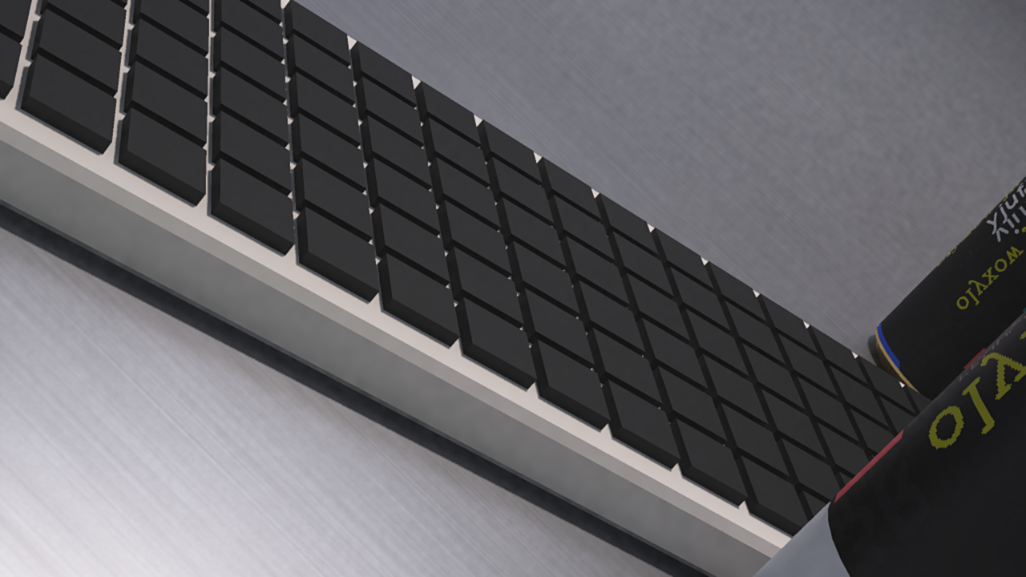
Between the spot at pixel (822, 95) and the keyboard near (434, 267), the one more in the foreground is the keyboard near (434, 267).
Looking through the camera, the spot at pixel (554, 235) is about 42 centimeters away.
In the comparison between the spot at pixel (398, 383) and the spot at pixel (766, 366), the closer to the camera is the spot at pixel (398, 383).
